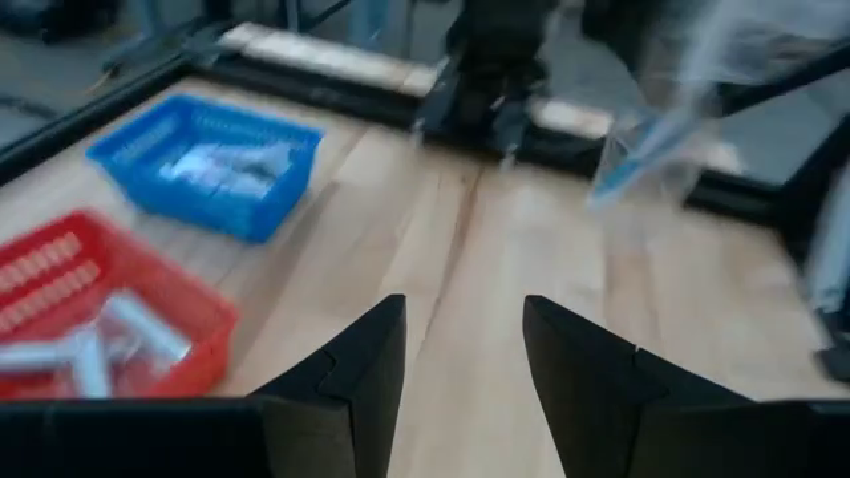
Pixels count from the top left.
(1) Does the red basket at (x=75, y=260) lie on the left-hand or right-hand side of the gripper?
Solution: For the red basket at (x=75, y=260), it's left.
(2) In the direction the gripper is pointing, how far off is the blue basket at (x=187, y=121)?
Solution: Looks like 32.6 cm.
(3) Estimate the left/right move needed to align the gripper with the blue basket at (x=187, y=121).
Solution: For the blue basket at (x=187, y=121): 24.2 cm to the left.
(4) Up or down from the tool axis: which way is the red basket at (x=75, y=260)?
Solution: To aim directly at the red basket at (x=75, y=260), the end effector must shift, in its own frame, down.
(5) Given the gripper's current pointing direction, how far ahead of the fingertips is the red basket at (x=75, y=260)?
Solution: About 17.3 cm along the axis.
